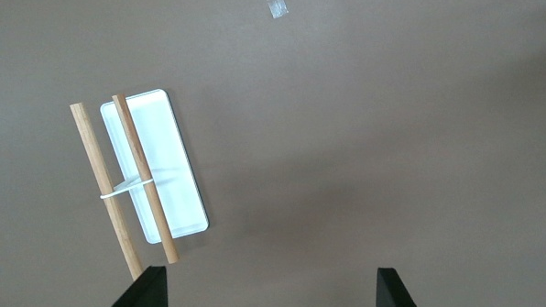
left or right of the gripper, the wooden rod near (x=78, y=108)?
left

Tell me the distance between the camera and the wooden rod near (x=78, y=108). Measure in centimetres. Number only.
42.8

